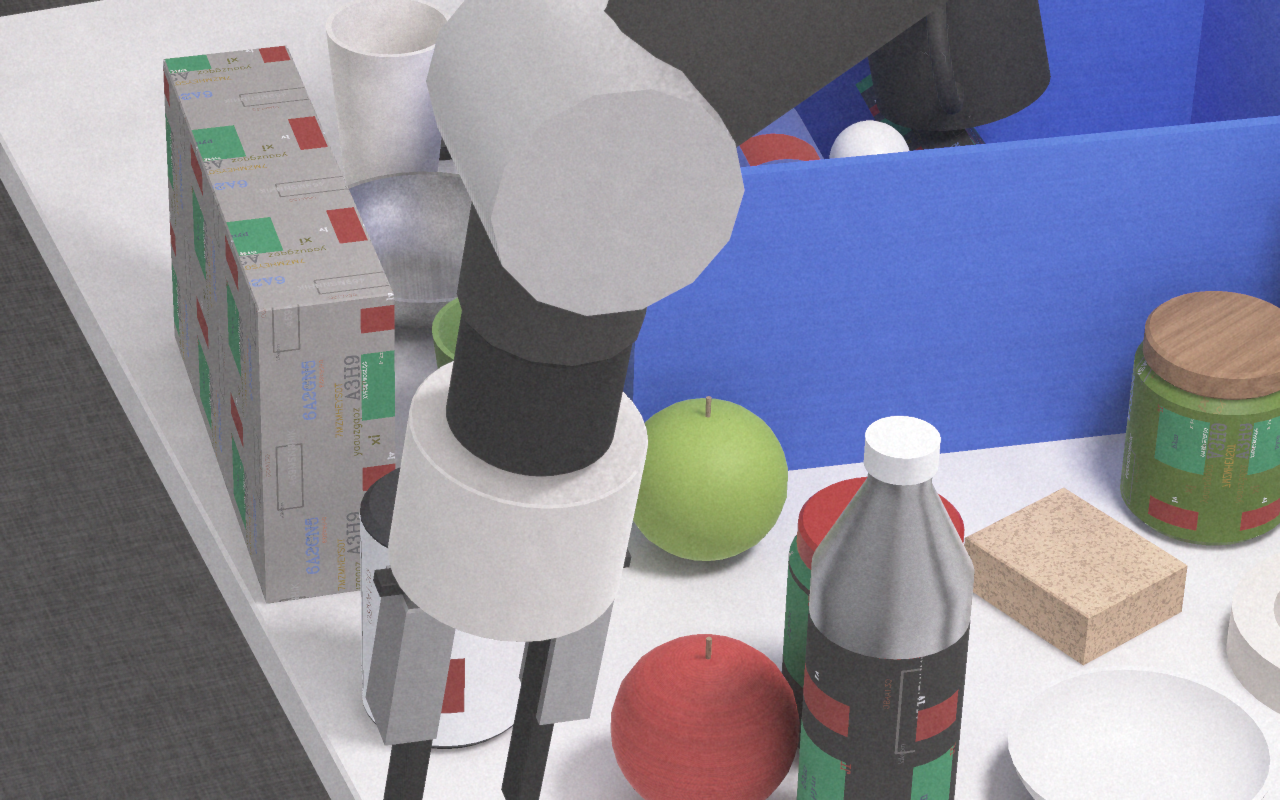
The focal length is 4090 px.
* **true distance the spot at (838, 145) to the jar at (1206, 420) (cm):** 23
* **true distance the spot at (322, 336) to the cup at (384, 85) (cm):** 33
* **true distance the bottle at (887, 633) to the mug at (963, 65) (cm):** 47
